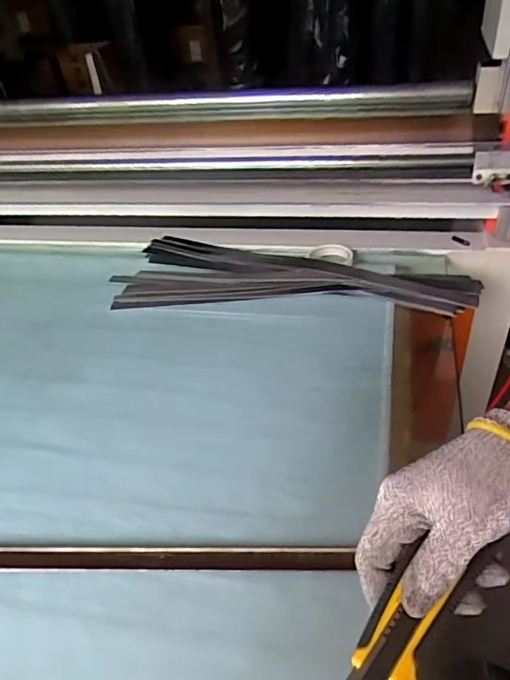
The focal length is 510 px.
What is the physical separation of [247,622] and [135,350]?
0.509 metres

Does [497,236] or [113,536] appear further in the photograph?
[497,236]

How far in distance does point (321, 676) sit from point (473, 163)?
2.753 ft

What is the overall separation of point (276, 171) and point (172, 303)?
0.318 m

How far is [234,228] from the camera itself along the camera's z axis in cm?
116.7

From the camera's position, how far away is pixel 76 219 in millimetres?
1266

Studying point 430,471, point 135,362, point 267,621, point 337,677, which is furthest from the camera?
point 135,362

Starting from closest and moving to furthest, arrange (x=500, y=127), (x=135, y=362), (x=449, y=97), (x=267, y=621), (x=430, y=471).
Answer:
(x=430, y=471) < (x=267, y=621) < (x=135, y=362) < (x=500, y=127) < (x=449, y=97)

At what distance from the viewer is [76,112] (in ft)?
5.860

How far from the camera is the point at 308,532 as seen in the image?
0.557m

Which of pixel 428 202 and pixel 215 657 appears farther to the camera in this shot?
pixel 428 202

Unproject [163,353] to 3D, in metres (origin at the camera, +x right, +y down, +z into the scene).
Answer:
(-0.148, 0.025, 0.849)

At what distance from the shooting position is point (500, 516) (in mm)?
258

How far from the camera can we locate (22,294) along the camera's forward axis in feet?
3.651

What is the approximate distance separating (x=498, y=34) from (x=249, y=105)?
2.488 ft

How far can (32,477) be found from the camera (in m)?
0.670

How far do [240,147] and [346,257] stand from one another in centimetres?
30.4

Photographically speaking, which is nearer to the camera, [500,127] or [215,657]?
[215,657]

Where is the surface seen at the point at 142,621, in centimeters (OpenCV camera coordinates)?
(-11.5, 28.7, 49.9)

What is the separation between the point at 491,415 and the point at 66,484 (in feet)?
1.782

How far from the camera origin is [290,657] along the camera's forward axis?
0.446 metres

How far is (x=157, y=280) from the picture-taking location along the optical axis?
1049 mm

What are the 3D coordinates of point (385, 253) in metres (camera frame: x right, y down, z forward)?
(0.260, -0.168, 1.028)
